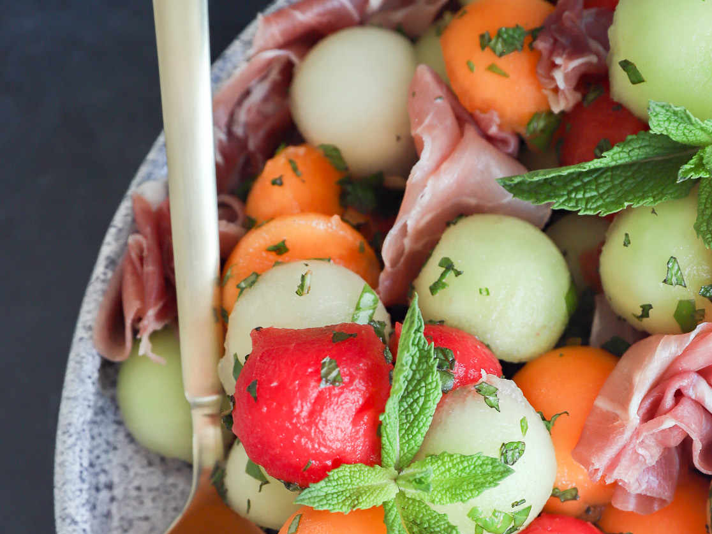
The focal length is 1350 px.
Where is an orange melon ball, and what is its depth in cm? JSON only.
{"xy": [570, 410], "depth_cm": 24.0}
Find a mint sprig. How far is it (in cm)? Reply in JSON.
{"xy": [416, 483], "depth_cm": 21.2}
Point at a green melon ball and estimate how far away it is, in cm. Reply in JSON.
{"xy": [503, 440], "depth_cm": 21.9}
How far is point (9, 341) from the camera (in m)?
0.30
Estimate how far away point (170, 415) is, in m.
0.26
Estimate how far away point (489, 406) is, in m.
0.22
